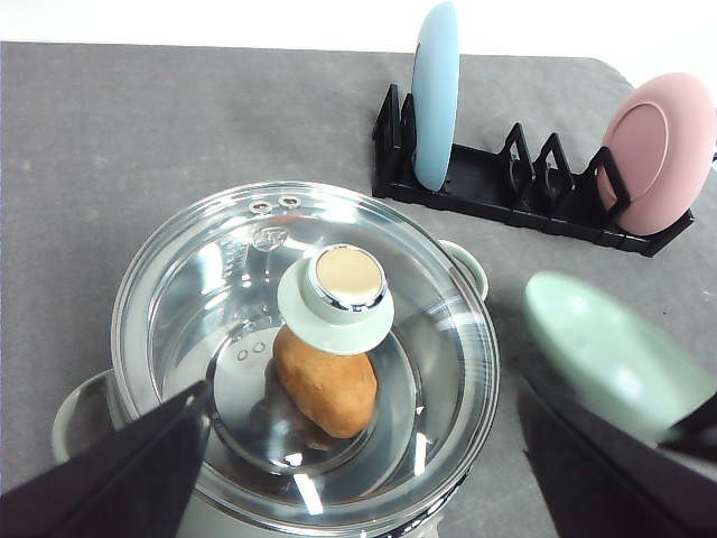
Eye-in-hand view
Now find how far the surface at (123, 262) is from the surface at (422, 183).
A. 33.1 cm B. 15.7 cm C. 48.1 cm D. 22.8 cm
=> A
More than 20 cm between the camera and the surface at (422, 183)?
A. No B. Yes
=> B
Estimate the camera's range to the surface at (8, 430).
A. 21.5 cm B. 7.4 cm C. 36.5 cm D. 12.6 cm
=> C
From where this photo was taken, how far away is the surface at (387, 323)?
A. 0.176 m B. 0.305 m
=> B
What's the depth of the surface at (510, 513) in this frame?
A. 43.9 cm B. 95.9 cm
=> A
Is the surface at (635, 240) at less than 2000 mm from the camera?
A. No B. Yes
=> B
